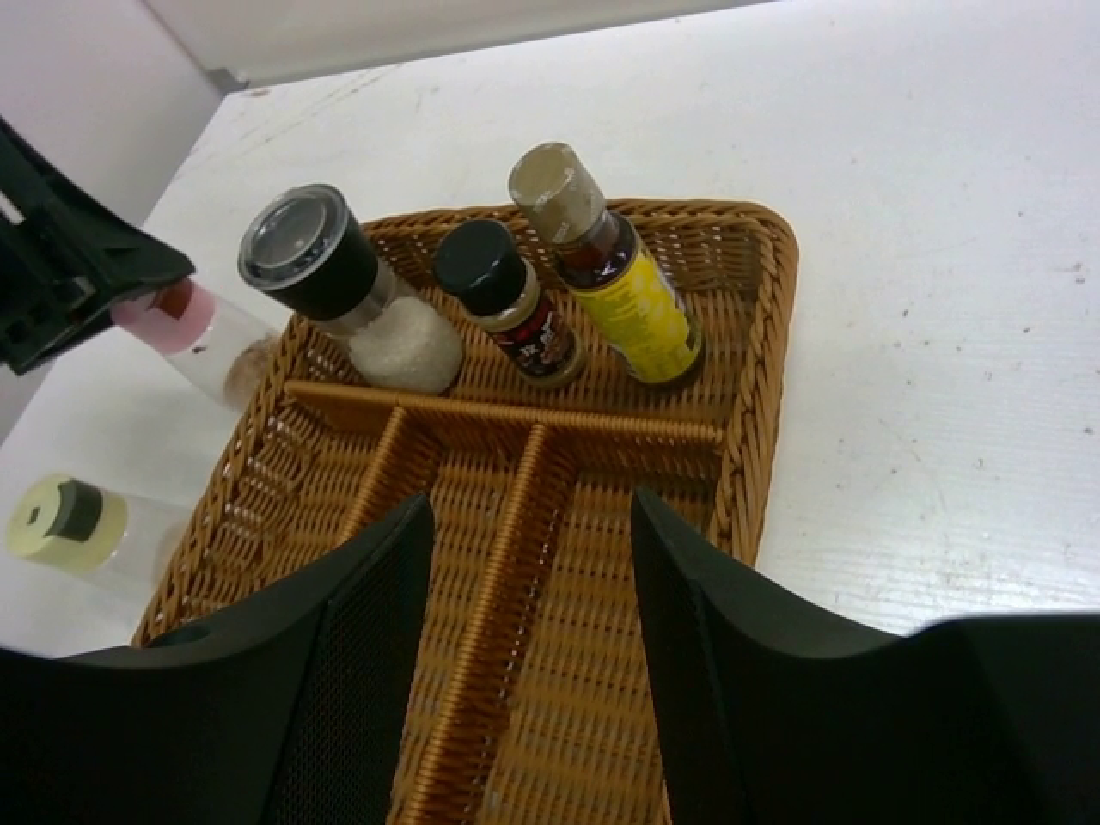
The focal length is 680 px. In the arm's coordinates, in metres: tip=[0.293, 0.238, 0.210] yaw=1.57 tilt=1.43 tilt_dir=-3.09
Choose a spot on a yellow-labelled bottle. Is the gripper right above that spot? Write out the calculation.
Yellow-labelled bottle: at (612, 275)
Spot straight below the gripper: (699, 668)
Gap right in the image ≈ 0.003 m
Gap up in the image ≈ 0.131 m
Image right, in the arm's axes = (cos(yaw), sin(yaw)) = (cos(1.57), sin(1.57)) = (0.001, 1.000)
Image up, in the arm's axes = (-sin(yaw), cos(yaw)) = (-1.000, 0.001)
Move = gap right × image right + gap up × image up = 0.003 × (0.001, 1.000) + 0.131 × (-1.000, 0.001) = (-0.131, 0.003) m
Target = tip + move = (0.293, 0.238) + (-0.131, 0.003) = (0.162, 0.241) m
Distance to move = √((-0.131)² + 0.003²) = 0.131 m
Lined up (within 0.02 m)? 0.131 ≥ 0.02, so no
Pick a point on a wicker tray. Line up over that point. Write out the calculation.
Wicker tray: at (528, 726)
Spot straight below the gripper: (699, 668)
Gap right in the image ≈ -0.080 m
Gap up in the image ≈ -0.019 m
Image right, in the arm's axes = (cos(yaw), sin(yaw)) = (cos(1.57), sin(1.57)) = (0.001, 1.000)
Image up, in the arm's axes = (-sin(yaw), cos(yaw)) = (-1.000, 0.001)
Move = gap right × image right + gap up × image up = -0.080 × (0.001, 1.000) + (-0.019) × (-1.000, 0.001) = (0.019, -0.080) m
Target = tip + move = (0.293, 0.238) + (0.019, -0.080) = (0.312, 0.158) m
Distance to move = √(0.019² + (-0.080)²) = 0.082 m
Lined up before the move (within 0.02 m)? 0.082 ≥ 0.02, so no
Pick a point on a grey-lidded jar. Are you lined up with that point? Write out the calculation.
Grey-lidded jar: at (306, 256)
Spot straight below the gripper: (699, 668)
Gap right in the image ≈ -0.134 m
Gap up in the image ≈ 0.167 m
Image right, in the arm's axes = (cos(yaw), sin(yaw)) = (cos(1.57), sin(1.57)) = (0.001, 1.000)
Image up, in the arm's axes = (-sin(yaw), cos(yaw)) = (-1.000, 0.001)
Move = gap right × image right + gap up × image up = -0.134 × (0.001, 1.000) + 0.167 × (-1.000, 0.001) = (-0.167, -0.134) m
Target = tip + move = (0.293, 0.238) + (-0.167, -0.134) = (0.126, 0.104) m
Distance to move = √((-0.167)² + (-0.134)²) = 0.214 m
Lined up (within 0.02 m)? 0.214 ≥ 0.02, so no
